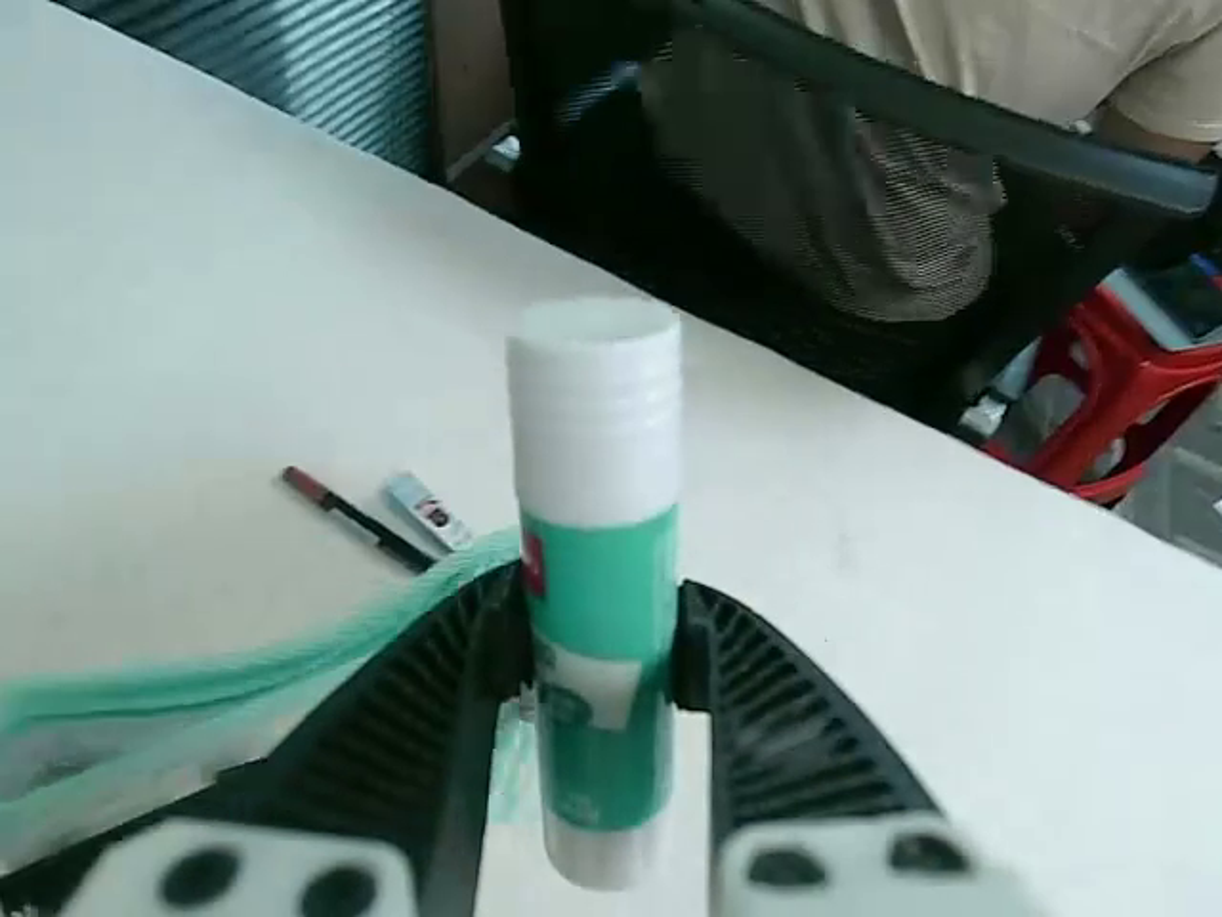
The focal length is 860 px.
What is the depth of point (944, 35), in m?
0.489
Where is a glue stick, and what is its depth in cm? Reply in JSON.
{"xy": [613, 415], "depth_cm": 11.2}
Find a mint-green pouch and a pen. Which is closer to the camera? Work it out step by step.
Mint-green pouch: at (100, 749), depth ≈ 33.2 cm
Pen: at (319, 495), depth ≈ 42.3 cm
Depths: 33.2 < 42.3
Answer: mint-green pouch
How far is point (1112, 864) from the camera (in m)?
0.403
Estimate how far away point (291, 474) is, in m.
0.429
